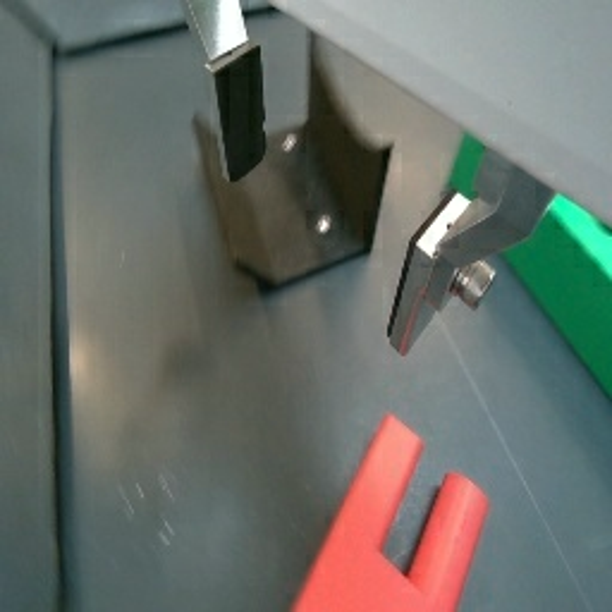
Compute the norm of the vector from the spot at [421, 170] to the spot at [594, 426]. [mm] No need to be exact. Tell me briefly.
About 189 mm, straight-line.

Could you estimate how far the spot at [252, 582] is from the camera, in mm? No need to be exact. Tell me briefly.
192 mm or so.

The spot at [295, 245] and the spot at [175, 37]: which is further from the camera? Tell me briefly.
Probably the spot at [175, 37].

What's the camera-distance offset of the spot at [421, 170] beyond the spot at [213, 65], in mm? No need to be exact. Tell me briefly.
Just about 181 mm.

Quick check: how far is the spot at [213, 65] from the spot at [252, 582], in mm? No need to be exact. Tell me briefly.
Around 184 mm, point to point.

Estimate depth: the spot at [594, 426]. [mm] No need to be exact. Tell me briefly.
Depth: 229 mm.

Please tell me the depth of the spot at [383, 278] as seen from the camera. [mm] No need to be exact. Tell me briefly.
It's roughly 275 mm from the lens.

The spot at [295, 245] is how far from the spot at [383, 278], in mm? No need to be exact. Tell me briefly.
About 68 mm apart.

